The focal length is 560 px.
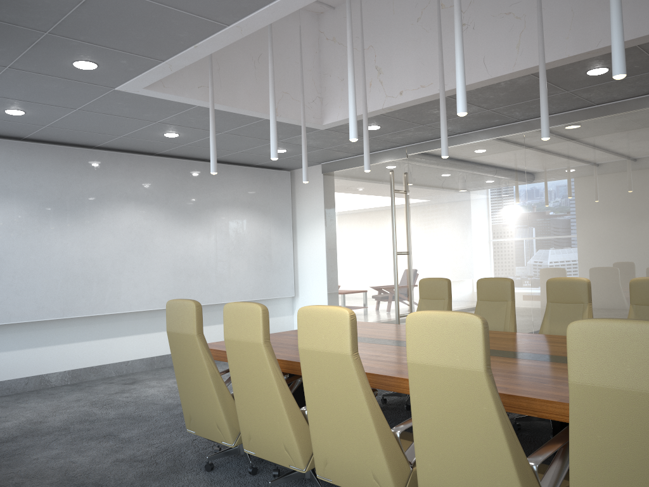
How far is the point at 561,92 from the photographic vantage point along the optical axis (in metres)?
6.48

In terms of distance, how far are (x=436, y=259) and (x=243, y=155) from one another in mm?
3679

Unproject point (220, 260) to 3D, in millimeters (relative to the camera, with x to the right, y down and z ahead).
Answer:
(-1826, 307, 9906)

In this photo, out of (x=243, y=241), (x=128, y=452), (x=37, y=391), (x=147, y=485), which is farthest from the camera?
(x=243, y=241)

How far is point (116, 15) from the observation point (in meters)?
4.09

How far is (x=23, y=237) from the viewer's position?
25.1 feet

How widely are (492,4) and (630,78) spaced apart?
1.73 meters

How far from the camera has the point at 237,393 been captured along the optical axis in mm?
4005

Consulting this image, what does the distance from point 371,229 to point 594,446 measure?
7.65 meters

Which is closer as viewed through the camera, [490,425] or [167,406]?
[490,425]

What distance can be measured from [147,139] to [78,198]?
1.33 meters

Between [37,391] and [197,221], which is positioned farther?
[197,221]

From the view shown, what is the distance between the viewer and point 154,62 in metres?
5.06

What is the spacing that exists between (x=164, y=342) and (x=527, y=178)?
6214 mm

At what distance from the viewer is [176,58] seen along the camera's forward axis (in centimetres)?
495

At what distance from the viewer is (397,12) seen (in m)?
6.69

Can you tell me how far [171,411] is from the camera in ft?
21.2

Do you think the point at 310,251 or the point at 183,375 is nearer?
the point at 183,375

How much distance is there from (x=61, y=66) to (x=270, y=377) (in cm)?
349

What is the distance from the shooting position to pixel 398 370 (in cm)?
387

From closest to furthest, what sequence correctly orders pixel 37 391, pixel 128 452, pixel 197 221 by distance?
pixel 128 452, pixel 37 391, pixel 197 221

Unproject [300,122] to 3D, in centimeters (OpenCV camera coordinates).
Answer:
(-32, -159, 742)

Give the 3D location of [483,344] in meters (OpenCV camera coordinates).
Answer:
(0.71, 0.45, 2.53)
